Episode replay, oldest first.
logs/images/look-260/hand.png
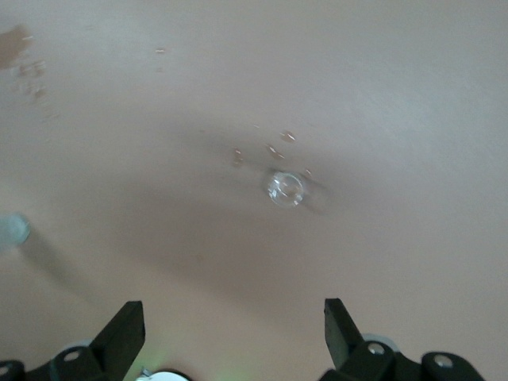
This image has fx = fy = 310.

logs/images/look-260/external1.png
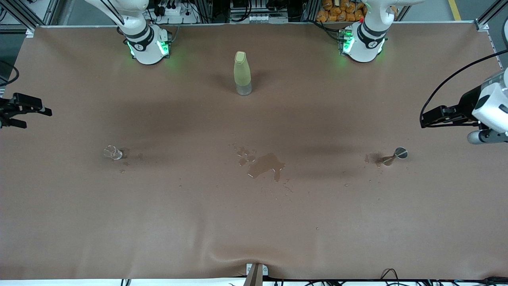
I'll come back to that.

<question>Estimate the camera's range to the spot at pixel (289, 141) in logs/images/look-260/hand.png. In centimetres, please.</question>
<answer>50.0 centimeters</answer>
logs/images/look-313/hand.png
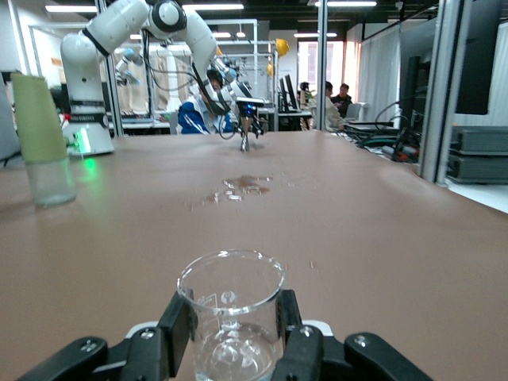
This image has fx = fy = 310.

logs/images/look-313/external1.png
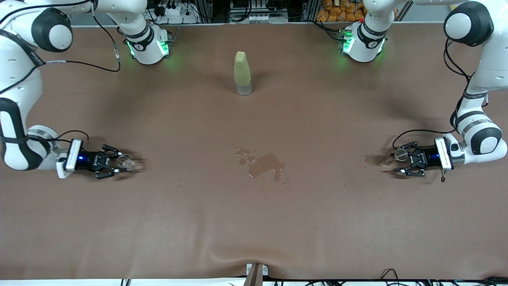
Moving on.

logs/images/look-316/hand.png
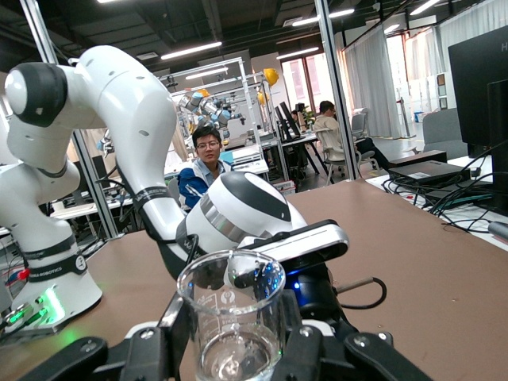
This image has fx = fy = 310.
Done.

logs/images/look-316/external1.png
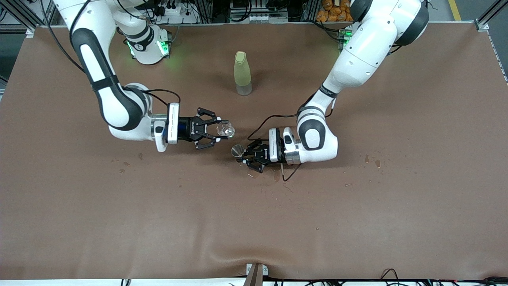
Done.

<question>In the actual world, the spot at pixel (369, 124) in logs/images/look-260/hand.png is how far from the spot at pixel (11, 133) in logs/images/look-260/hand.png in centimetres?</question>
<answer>72.2 centimeters</answer>
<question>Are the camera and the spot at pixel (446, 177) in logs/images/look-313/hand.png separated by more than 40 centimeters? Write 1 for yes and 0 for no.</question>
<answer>1</answer>
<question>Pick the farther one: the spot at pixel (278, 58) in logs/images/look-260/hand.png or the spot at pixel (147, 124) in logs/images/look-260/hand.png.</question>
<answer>the spot at pixel (147, 124) in logs/images/look-260/hand.png</answer>
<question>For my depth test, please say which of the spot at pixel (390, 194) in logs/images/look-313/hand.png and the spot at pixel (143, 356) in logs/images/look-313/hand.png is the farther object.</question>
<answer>the spot at pixel (390, 194) in logs/images/look-313/hand.png</answer>
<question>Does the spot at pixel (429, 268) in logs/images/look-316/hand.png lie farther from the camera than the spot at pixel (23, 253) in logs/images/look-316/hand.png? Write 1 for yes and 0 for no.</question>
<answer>0</answer>
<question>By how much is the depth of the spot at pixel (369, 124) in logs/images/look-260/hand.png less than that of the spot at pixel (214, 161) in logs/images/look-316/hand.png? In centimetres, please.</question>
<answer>152.3 centimeters</answer>
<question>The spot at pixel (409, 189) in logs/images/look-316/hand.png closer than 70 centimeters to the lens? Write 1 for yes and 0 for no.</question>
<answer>0</answer>
